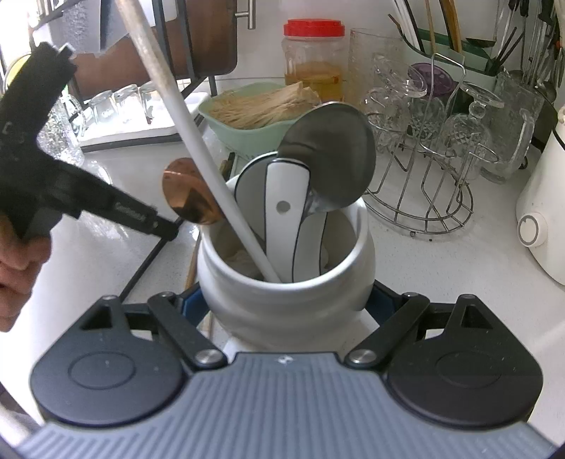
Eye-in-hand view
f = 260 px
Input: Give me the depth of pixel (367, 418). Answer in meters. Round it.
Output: 0.04 metres.
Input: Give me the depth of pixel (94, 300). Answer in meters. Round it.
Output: 0.20 metres.
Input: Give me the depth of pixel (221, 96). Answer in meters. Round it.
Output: 0.35 metres.
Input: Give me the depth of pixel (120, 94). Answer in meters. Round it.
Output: 0.37 metres.
